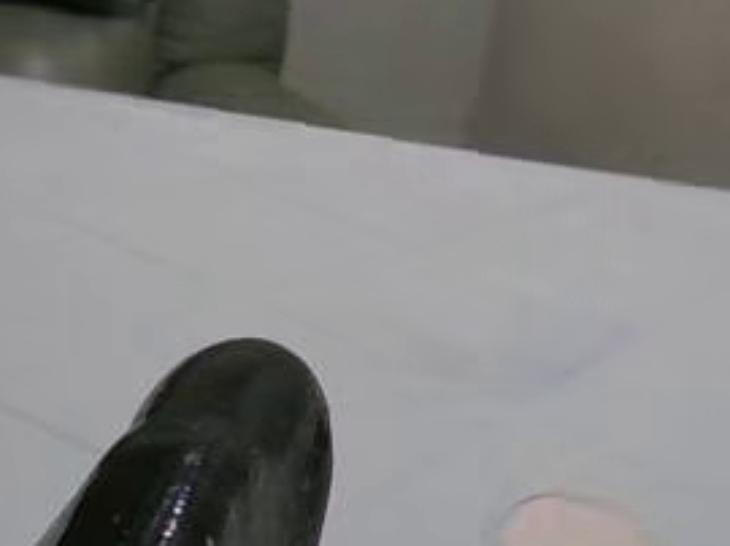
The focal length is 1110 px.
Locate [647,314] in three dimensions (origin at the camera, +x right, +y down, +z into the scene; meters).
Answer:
(0.135, 0.020, 0.515)

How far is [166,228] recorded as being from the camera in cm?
49.5

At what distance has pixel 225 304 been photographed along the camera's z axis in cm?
43.1

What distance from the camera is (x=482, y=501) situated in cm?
33.1

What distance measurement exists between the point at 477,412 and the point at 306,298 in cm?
9.8

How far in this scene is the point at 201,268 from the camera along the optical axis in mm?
459

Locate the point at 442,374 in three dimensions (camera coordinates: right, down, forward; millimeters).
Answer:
(29, 38, 409)

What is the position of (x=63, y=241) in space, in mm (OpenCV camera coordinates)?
(-119, -12, 458)

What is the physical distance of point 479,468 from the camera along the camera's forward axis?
348 millimetres

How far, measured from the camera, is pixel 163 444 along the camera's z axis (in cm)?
7.9

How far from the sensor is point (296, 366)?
10.1 centimetres

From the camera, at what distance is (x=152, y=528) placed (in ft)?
0.227

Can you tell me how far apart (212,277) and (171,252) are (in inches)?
1.05

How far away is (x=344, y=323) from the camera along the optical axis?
17.20 inches
